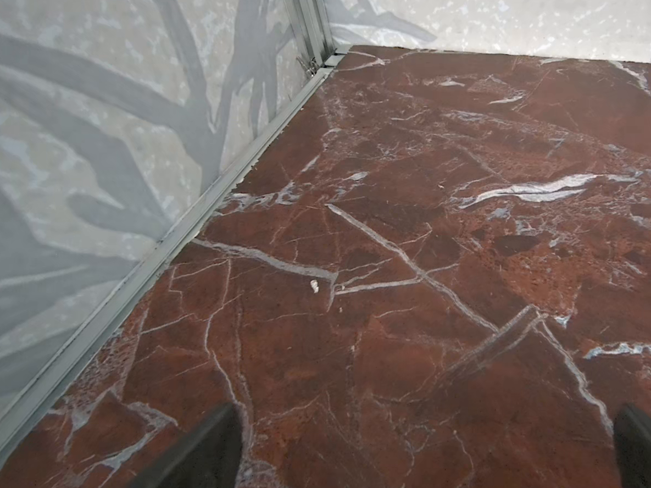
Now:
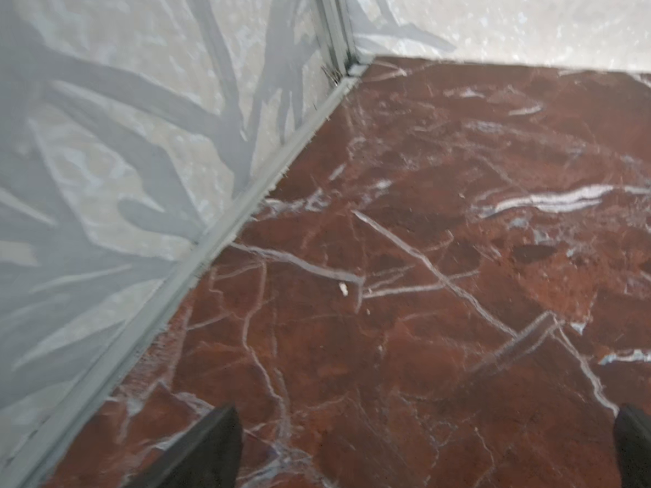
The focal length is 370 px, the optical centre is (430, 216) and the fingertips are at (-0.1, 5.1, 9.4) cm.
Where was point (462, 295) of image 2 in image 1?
[441, 290]
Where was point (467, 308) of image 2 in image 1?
[446, 303]
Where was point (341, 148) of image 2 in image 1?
[315, 139]
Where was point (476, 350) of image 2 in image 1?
[455, 347]
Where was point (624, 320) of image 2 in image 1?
[609, 312]
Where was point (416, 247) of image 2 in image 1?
[393, 240]
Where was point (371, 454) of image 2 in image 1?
[341, 463]
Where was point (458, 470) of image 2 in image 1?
[435, 477]
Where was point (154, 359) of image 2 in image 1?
[104, 367]
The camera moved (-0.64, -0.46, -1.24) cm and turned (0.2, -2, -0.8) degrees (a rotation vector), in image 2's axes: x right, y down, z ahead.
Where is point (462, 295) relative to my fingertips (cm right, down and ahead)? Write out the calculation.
In image 1: (441, 290)
Lens distortion: small
With the camera's turn undone = (441, 290) rotated by (-0.2, 2, 0.8) degrees = (453, 292)
Parallax in x = 453 - 462 = -9 px, too small to triangulate
Estimated depth: about 21.9 cm
Right of the camera: about 1.9 cm
Down from the camera: about 4.4 cm
From the fingertips = (right, down, depth) - fingertips = (1.9, 4.4, 21.9) - (-0.1, 5.1, 9.4) = (2.0, -0.7, 12.5) cm
Between the fingers? no
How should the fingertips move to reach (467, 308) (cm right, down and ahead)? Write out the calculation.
In image 1: (446, 303)
Lens distortion: small
With the camera's turn undone = (446, 303) rotated by (-0.2, 2, 0.8) degrees = (458, 305)
Parallax in x = 458 - 467 = -9 px, too small to triangulate
Estimated depth: about 21.4 cm
Right of the camera: about 2.1 cm
Down from the camera: about 5.0 cm
From the fingertips = (right, down, depth) - fingertips = (2.1, 5.0, 21.4) - (-0.1, 5.1, 9.4) = (2.2, -0.1, 12.0) cm
Between the fingers? no
